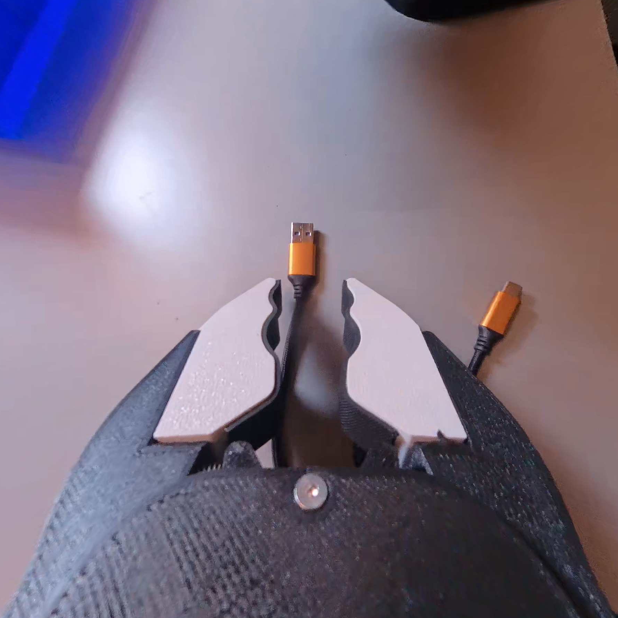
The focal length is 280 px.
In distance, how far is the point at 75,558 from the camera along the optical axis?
4.6cm

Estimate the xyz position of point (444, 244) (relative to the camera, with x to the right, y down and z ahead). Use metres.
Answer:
(0.074, -0.035, 0.150)

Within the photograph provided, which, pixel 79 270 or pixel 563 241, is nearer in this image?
pixel 563 241

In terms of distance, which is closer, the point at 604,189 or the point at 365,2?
the point at 604,189

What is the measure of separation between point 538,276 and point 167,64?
10.25 inches

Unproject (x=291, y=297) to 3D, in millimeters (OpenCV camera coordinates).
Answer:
(-10, -7, 153)

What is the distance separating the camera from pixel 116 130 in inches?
6.95

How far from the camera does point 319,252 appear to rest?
155 millimetres

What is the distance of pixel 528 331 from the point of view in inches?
5.52

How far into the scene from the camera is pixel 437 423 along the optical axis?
66 millimetres

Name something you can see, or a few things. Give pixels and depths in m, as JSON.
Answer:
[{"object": "orange shell", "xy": [301, 253], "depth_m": 0.148}, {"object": "grey table", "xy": [339, 131], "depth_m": 0.164}]

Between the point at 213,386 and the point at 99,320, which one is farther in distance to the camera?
the point at 99,320

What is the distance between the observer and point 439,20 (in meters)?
0.168

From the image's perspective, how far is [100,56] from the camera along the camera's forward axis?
0.608ft

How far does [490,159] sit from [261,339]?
16.4cm

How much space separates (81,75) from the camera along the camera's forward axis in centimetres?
18.4

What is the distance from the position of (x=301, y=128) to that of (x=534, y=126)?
0.134m

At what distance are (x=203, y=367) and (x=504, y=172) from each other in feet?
0.600
